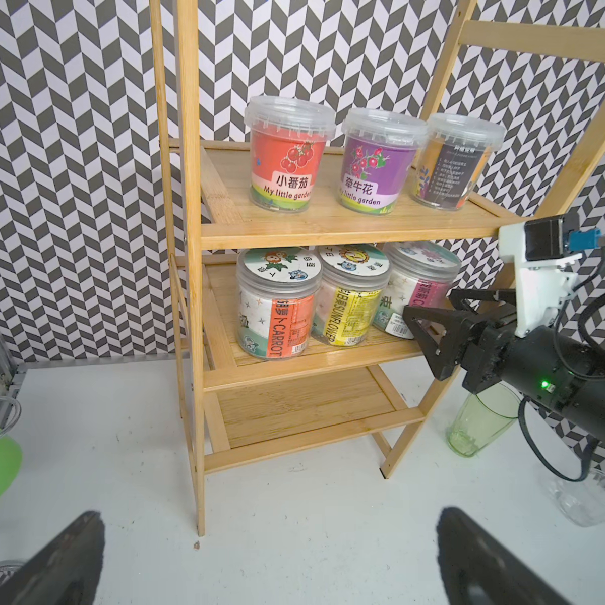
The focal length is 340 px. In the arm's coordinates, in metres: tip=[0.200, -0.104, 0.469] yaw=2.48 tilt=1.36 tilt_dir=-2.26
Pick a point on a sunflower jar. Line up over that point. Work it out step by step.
Sunflower jar: pixel (348, 292)
Going straight down, the gripper lands: below the picture
Offset right in the picture ≈ 0.103 m
Offset up in the picture ≈ 0.234 m
Picture right, in the arm's axes = (cos(yaw), sin(yaw)) = (cos(2.48), sin(2.48)) = (-0.789, 0.614)
Picture up, in the arm's axes = (-sin(yaw), cos(yaw)) = (-0.614, -0.789)
Move = offset right × picture right + offset up × picture up = 0.103 × (-0.789, 0.614) + 0.234 × (-0.614, -0.789) = (-0.225, -0.121) m
Target = tip + move = (0.200, -0.104) + (-0.225, -0.121) = (-0.025, -0.225) m
Length of the move = √((-0.225)² + (-0.121)²) = 0.255 m
Lined up to begin with (within 0.02 m)? 0.255 ≥ 0.02, so no
